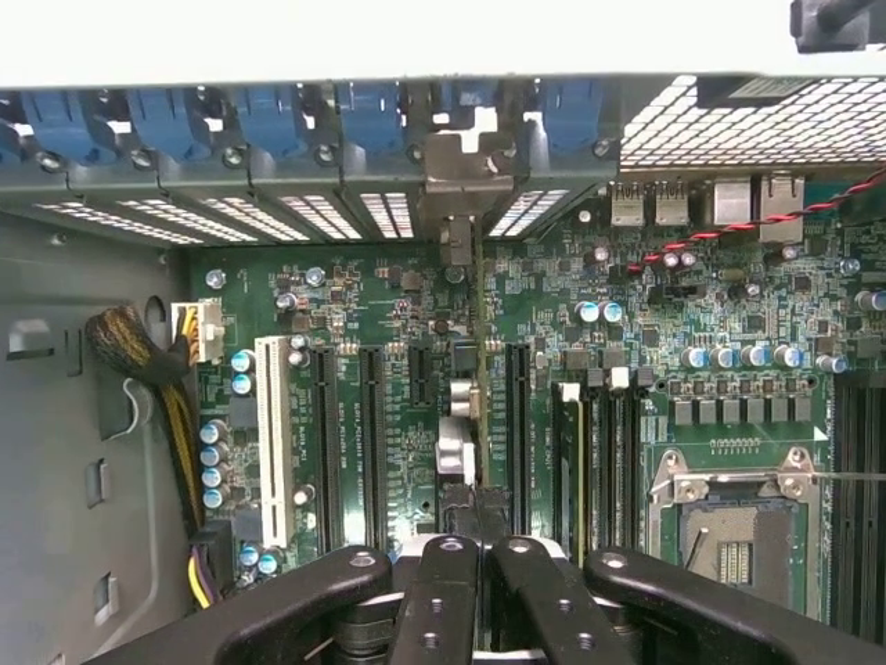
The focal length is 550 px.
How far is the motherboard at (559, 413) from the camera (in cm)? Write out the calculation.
Real size ≈ 28.2 cm
Opposite edges: (202, 422), (856, 406)
Size in pixels = √((856 - 202)² + (422 - 406)²) = 654 px
Depth = focal length · real size / size in pixels = 550 · 28.2 / 654 = 23.7 cm
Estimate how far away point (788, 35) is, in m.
0.081
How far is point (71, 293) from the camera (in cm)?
16.2
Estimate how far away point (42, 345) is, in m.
0.150
